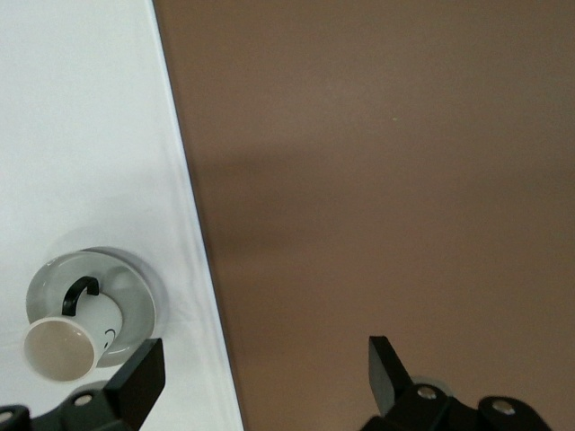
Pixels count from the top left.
The horizontal offset in the image from the tool tip to the gray plate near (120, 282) is 0.23 m to the left.
Measured from the fingertips, the cup is 0.40 m away.
To be level with the gray plate, the gripper must still advance 0.34 m.
